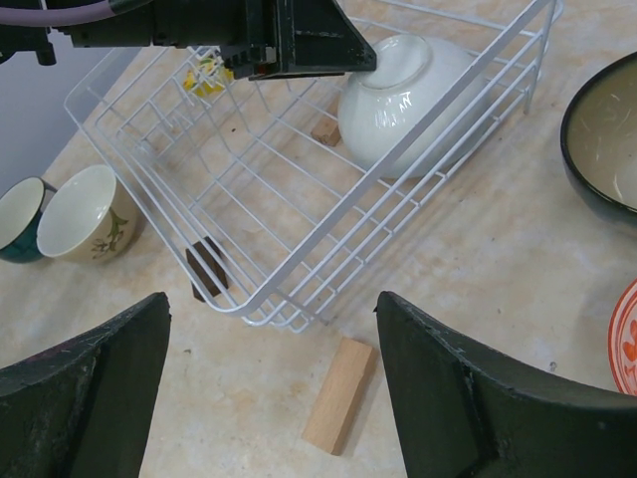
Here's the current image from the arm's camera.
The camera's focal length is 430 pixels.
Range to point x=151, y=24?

around 251 millimetres

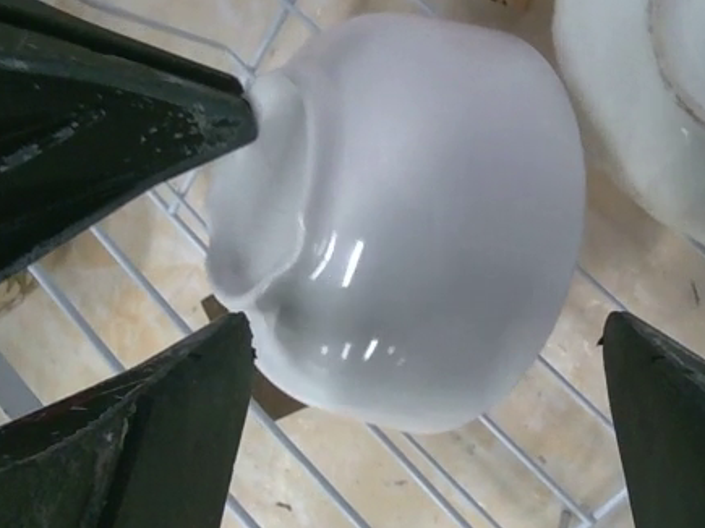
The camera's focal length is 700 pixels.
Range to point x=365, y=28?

around 157 millimetres

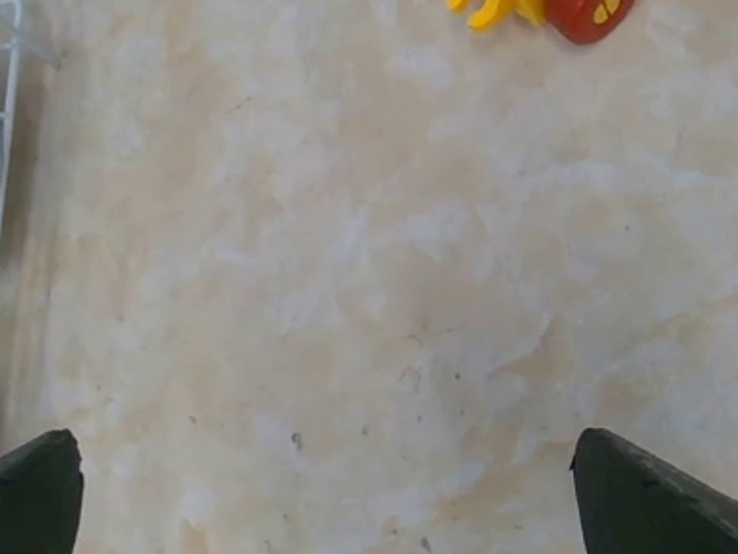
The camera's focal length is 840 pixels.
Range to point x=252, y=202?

around 310 millimetres

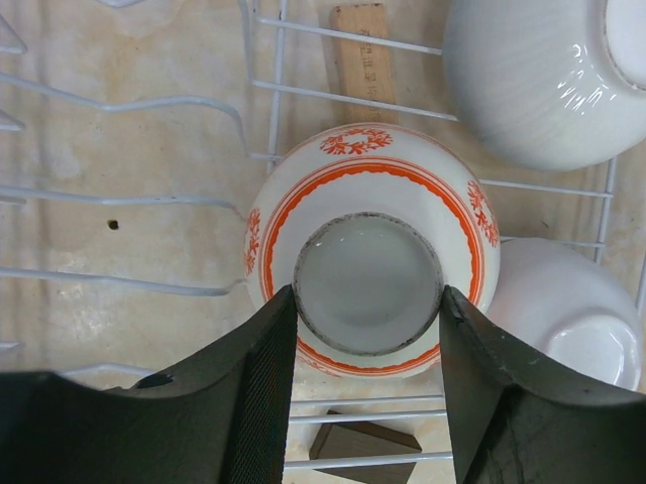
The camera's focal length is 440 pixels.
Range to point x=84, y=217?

around 220 millimetres

